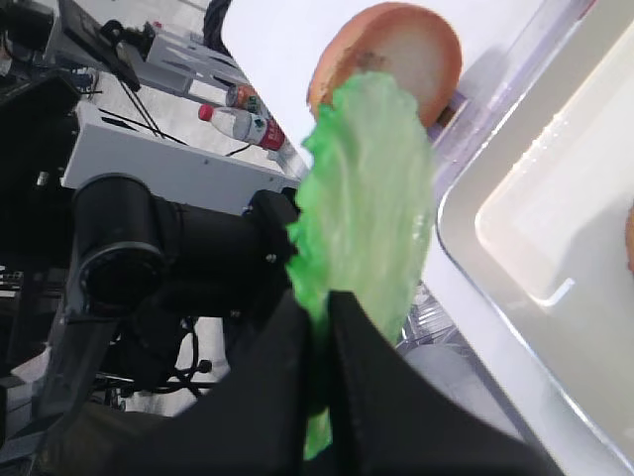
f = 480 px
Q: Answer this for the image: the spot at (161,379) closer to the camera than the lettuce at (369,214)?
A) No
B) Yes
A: A
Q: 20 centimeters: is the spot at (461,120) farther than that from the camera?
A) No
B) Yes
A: B
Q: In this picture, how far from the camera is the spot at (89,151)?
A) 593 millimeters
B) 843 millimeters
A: B
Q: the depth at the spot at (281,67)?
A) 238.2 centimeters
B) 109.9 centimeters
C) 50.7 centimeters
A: C
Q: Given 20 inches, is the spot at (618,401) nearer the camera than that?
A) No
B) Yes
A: B
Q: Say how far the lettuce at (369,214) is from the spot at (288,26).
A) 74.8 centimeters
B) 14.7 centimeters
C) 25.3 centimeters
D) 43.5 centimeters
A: D
